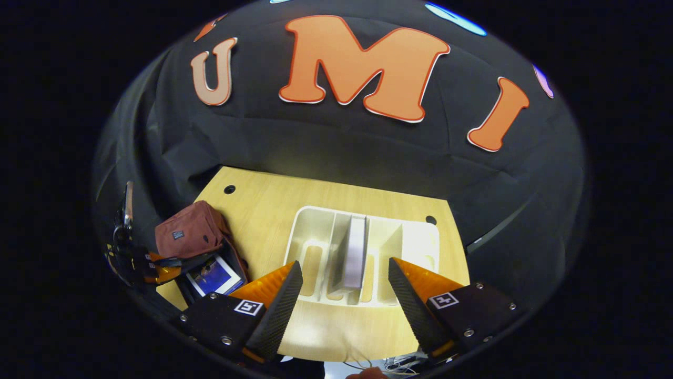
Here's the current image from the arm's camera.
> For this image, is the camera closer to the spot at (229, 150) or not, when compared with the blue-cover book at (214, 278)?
No.
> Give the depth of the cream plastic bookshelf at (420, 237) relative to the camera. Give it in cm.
Looks like 35.6 centimeters.
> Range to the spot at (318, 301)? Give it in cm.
Somewhere near 37.7 centimeters.
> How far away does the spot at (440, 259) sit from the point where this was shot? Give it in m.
I'd say 0.483 meters.
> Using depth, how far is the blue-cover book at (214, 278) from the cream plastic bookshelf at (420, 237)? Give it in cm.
Just about 56.1 centimeters.
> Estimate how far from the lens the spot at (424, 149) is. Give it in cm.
I'd say 43.4 centimeters.
